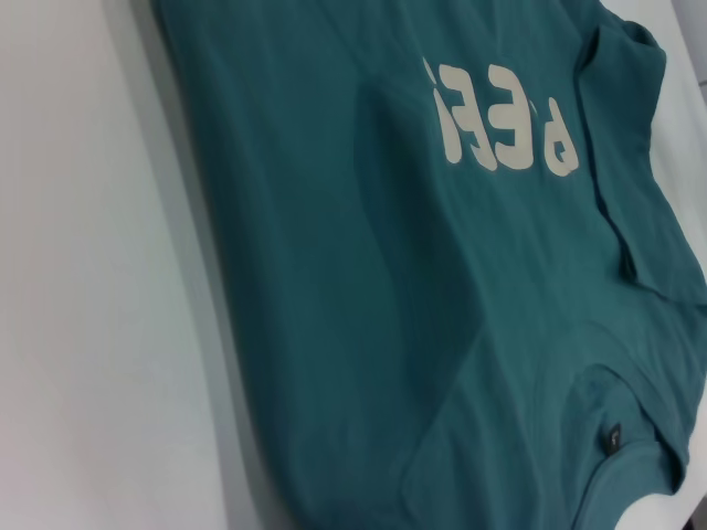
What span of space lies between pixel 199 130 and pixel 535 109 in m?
0.259

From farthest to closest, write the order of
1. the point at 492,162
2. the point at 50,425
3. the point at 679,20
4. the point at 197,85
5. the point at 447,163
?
the point at 679,20, the point at 492,162, the point at 447,163, the point at 197,85, the point at 50,425

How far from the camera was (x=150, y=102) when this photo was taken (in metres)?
0.188

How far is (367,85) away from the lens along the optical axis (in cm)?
26.0

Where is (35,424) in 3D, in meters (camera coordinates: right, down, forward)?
(-0.065, 0.032, 0.142)

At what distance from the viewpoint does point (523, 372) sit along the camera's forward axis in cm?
29.5

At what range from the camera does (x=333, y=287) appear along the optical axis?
8.48 inches

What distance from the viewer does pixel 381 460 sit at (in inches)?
8.31

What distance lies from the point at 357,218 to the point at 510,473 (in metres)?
0.119

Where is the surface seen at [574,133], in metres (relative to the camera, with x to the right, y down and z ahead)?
(0.148, -0.089, 0.439)

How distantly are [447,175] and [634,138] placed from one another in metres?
0.287

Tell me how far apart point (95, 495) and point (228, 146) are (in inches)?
3.87

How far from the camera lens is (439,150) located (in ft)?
0.895

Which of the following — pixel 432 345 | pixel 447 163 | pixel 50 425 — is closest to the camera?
pixel 50 425

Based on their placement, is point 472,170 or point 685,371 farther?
point 685,371

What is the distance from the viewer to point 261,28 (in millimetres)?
221

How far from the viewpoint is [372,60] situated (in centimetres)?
26.9

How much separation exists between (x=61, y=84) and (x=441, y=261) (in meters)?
0.135

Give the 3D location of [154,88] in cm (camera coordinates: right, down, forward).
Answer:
(-5.4, -5.1, 19.0)

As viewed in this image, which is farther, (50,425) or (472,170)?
(472,170)

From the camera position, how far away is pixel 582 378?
34.1 cm

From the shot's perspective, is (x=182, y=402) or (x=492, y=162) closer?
(x=182, y=402)

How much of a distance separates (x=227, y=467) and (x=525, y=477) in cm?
14.5
